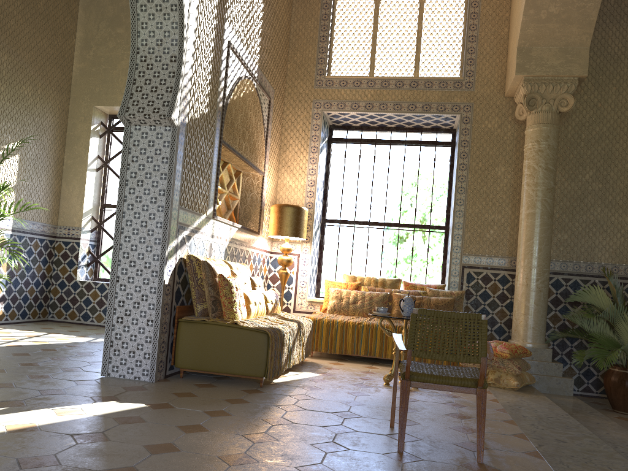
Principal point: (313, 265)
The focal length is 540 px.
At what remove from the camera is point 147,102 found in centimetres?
657

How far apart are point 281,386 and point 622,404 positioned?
5.78 m

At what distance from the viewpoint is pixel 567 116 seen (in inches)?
416

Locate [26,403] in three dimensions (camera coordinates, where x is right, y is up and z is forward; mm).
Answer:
(-2701, -1292, 5105)

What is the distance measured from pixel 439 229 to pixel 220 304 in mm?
6330

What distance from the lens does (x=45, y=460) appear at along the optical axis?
12.1 feet

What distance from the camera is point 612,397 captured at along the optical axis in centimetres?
891

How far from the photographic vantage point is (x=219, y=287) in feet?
22.9

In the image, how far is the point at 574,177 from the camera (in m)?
10.5

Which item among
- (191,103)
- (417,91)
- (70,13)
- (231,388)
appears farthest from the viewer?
(70,13)

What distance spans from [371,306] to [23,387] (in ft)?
20.3

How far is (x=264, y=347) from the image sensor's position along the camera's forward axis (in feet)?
21.9

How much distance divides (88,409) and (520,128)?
928 cm

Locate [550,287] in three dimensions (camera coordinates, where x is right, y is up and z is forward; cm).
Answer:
(456, -41, 1047)

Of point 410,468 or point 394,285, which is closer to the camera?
point 410,468

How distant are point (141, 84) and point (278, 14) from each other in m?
5.02

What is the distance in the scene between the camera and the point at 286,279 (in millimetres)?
10561

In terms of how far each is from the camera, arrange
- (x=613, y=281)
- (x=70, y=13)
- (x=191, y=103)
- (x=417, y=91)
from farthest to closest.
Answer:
(x=70, y=13) → (x=417, y=91) → (x=613, y=281) → (x=191, y=103)

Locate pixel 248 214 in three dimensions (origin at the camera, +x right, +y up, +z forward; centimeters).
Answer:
(-122, 97, 1018)

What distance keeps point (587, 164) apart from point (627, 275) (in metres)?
2.24

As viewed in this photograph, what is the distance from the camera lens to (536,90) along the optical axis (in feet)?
31.9

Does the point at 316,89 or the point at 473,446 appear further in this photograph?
the point at 316,89

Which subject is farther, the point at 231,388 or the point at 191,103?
the point at 191,103
